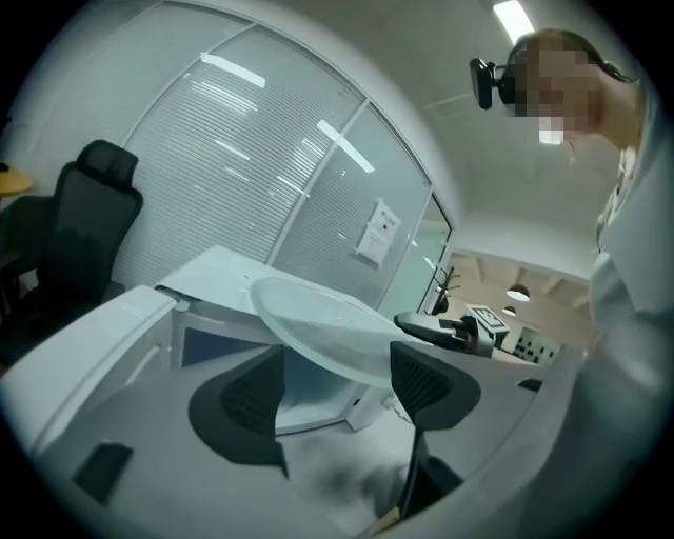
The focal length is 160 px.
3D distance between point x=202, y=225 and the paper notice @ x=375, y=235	111.7 centimeters
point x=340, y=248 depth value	108.3 centimeters
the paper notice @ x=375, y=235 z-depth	120.1 centimeters
